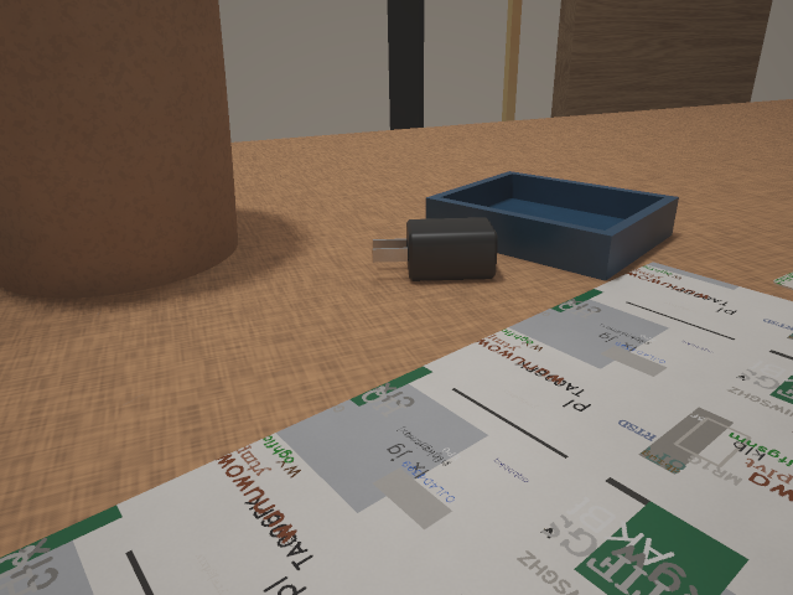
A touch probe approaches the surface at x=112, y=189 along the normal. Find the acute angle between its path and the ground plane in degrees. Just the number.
3
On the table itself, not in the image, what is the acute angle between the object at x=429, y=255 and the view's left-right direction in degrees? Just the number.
2
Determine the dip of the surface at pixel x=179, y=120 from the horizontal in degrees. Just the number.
87
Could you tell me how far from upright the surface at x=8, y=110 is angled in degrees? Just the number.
3
